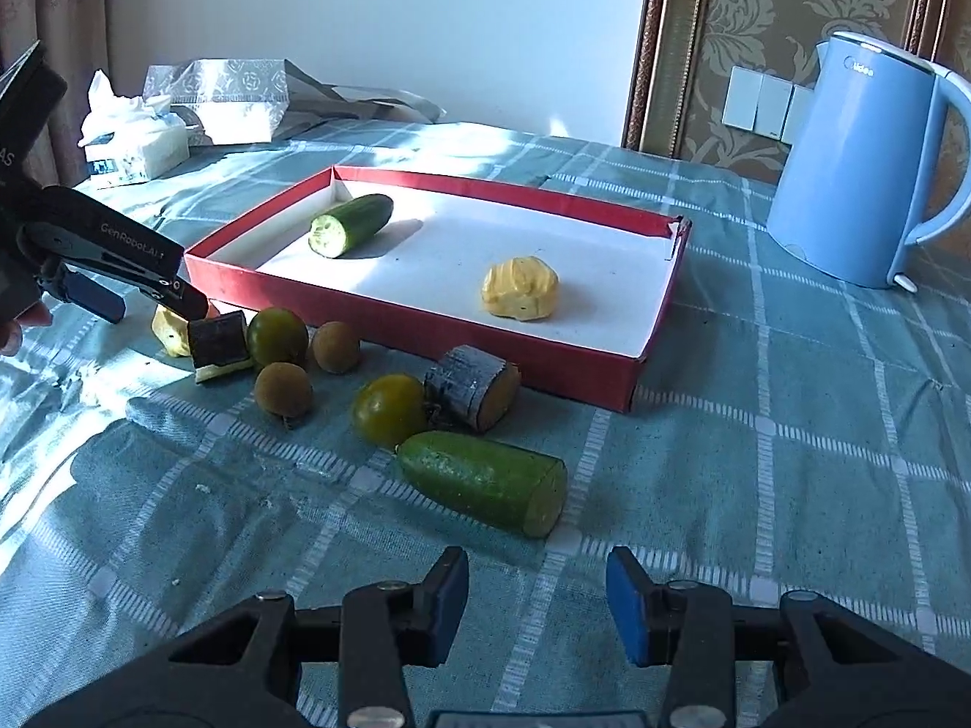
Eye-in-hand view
Prompt: Seen from behind a backlit sign showing this photo, does the blue kettle appear to the right or left of the yellow-green fruit at pixel column 389, row 405?
A: left
B: right
Response: A: left

Prompt: A point further along the ray from the blue kettle past the yellow-green fruit at pixel column 389, row 405 lies on which side of the yellow-green fruit at pixel column 389, row 405, left or right?
A: left
B: right
Response: A: left

Prompt: To make 'the cucumber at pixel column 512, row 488 is ___ the camera than the blue kettle' false, which would you put in the blank, closer to or farther from?
A: farther from
B: closer to
Response: A: farther from

Prompt: If pixel size alone were used to judge real size, would that method underestimate or overestimate the blue kettle relative to the cucumber?
A: underestimate
B: overestimate
Response: A: underestimate

